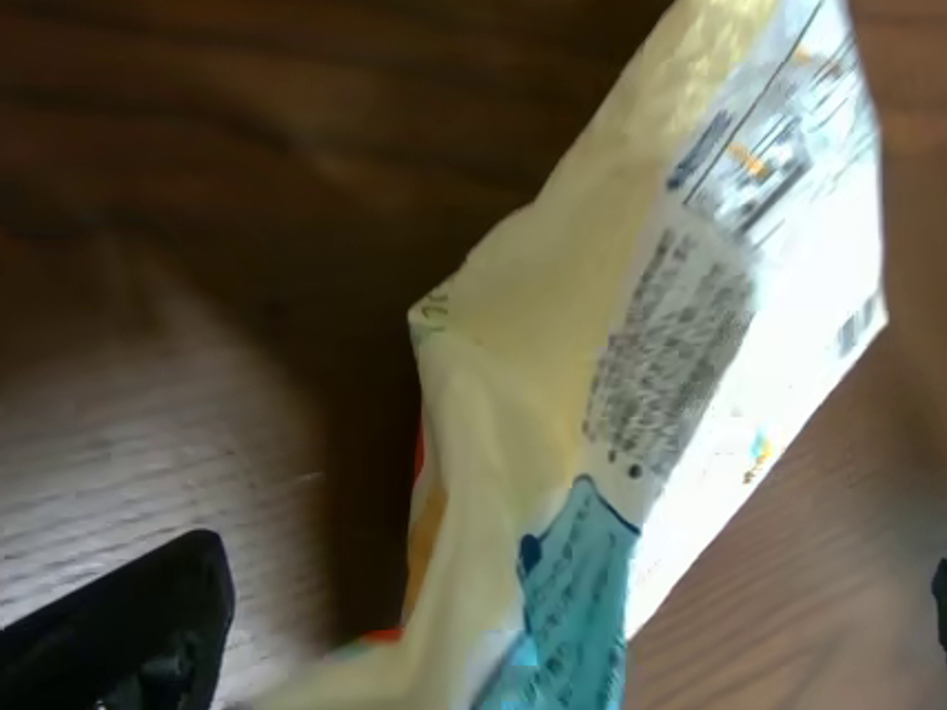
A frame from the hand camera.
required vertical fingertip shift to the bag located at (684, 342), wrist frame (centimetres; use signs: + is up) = 2
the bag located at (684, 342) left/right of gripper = right
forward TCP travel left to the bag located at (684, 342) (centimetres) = 3
